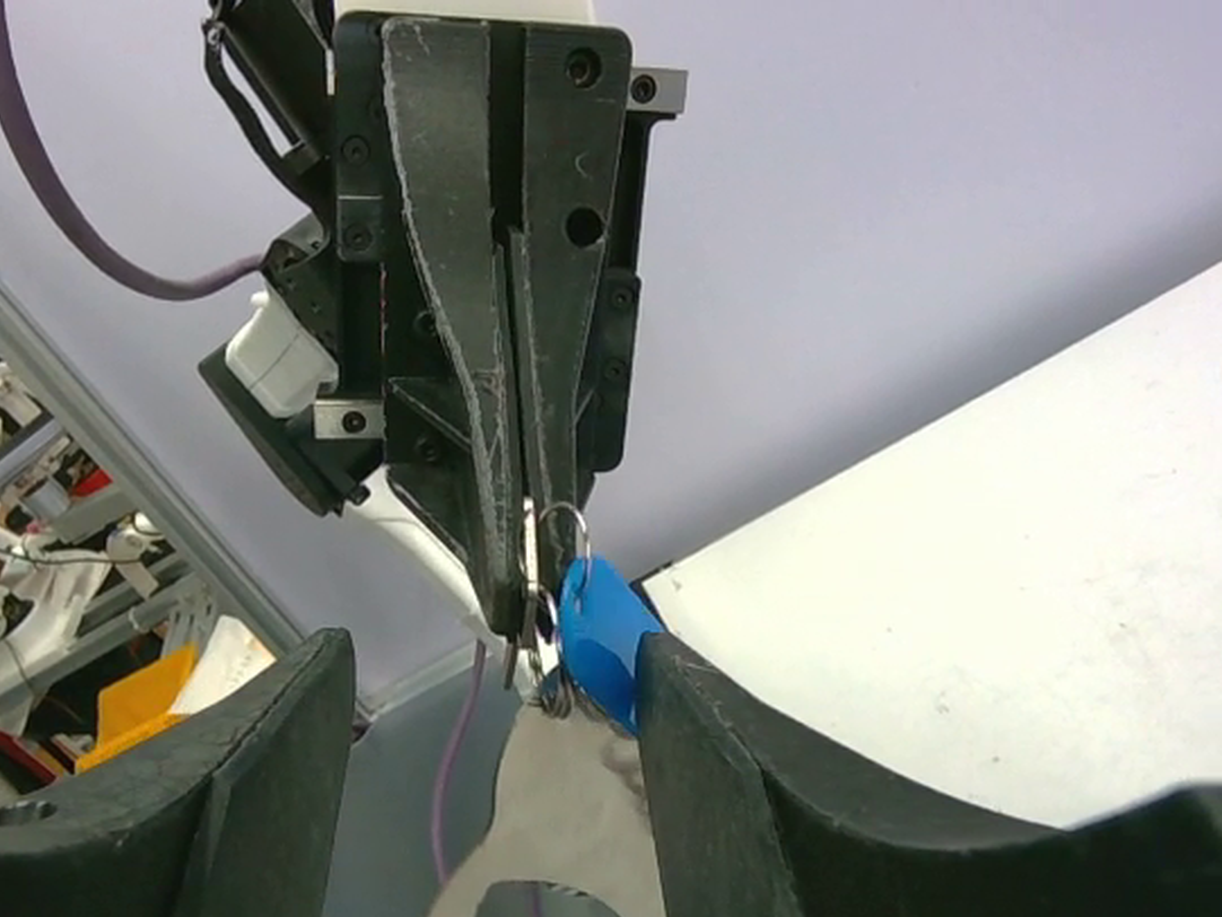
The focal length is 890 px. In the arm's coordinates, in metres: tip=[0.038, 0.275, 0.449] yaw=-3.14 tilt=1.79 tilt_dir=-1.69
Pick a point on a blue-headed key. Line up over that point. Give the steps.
Blue-headed key: at (608, 619)
Spot straight below the gripper: (492, 651)
Gap right in the image ≈ 0.021 m
Gap up in the image ≈ -0.005 m, ignoring height (the point only appears above the landing spot because of the viewpoint)
Image right, in the arm's axes = (cos(yaw), sin(yaw)) = (cos(-3.14), sin(-3.14)) = (-1.000, -0.002)
Image up, in the arm's axes = (-sin(yaw), cos(yaw)) = (0.002, -1.000)
Move = gap right × image right + gap up × image up = 0.021 × (-1.000, -0.002) + (-0.005) × (0.002, -1.000) = (-0.021, 0.005) m
New position = tip + move = (0.038, 0.275) + (-0.021, 0.005) = (0.017, 0.280) m
Distance to move = √((-0.021)² + 0.005²) = 0.022 m
Lined up to begin with (within 0.02 m)? 0.022 ≥ 0.02, so no
